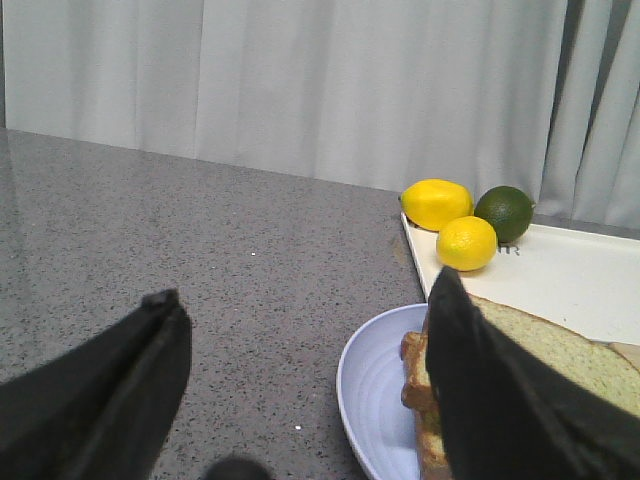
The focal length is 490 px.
In standard image coordinates, is the x value of the yellow lemon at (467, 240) less than half the image width?
Answer:
no
Using a heat-style depth colormap where near is light and far is dark, would the yellow lemon or the sandwich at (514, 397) be the darker patch? Answer the yellow lemon or the sandwich.
Answer:
the yellow lemon
To move the yellow lemon off the picture by the shortest route, should it be slid left or right?
Answer:
right
